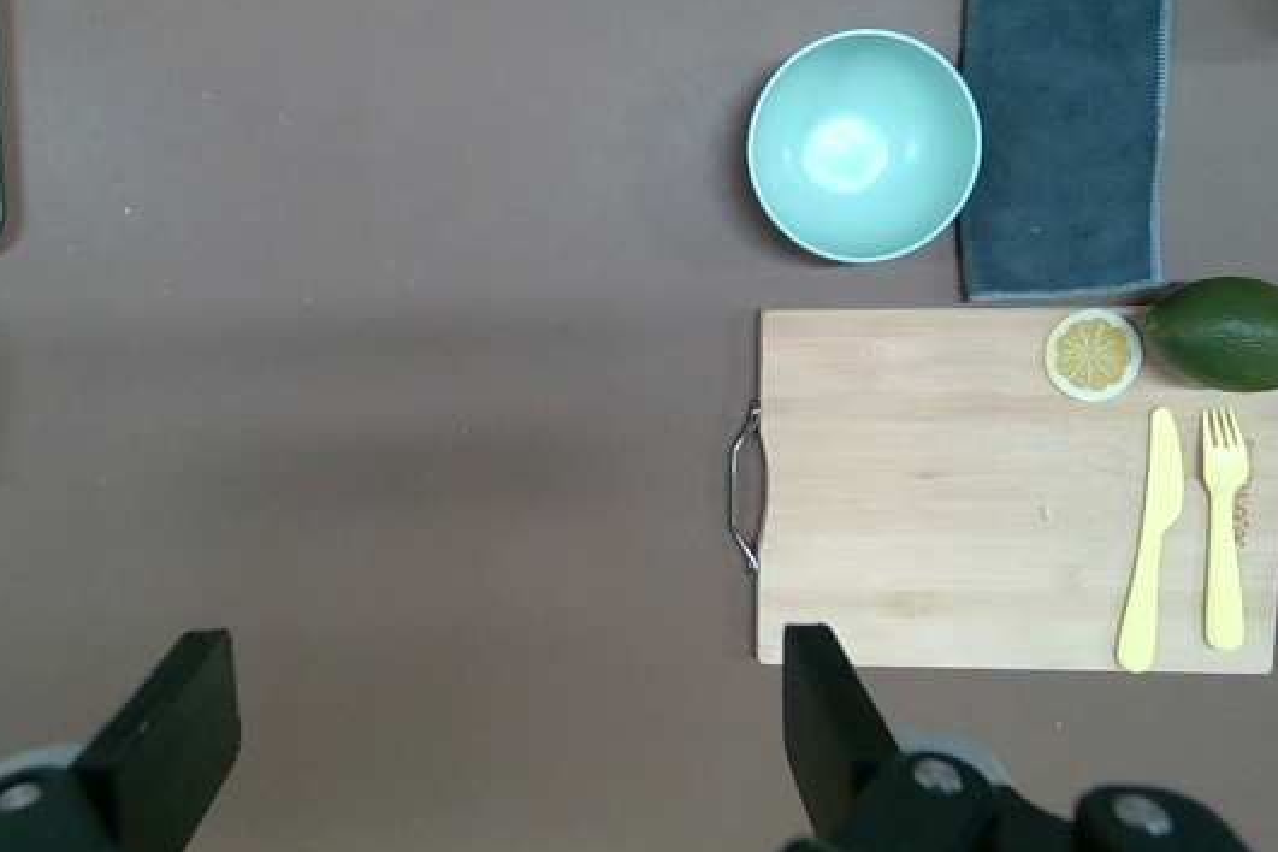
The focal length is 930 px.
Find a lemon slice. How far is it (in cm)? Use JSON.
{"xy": [1093, 345], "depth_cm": 57.6}
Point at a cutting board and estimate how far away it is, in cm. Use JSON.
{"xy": [949, 521], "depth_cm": 59.6}
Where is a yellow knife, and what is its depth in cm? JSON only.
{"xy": [1163, 477], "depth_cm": 58.3}
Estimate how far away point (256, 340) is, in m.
0.626
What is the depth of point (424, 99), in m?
0.601
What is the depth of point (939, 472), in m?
0.594
